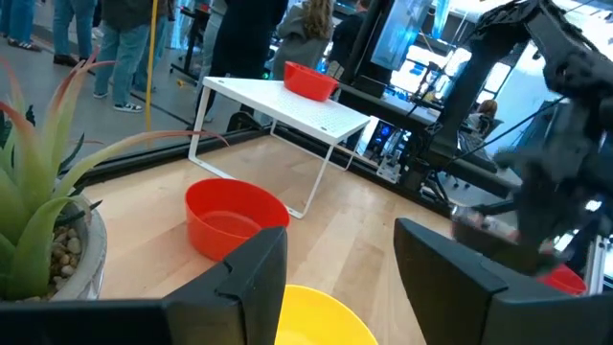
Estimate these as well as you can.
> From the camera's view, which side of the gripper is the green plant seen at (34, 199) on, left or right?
left
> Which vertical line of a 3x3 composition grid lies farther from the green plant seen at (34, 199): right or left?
right
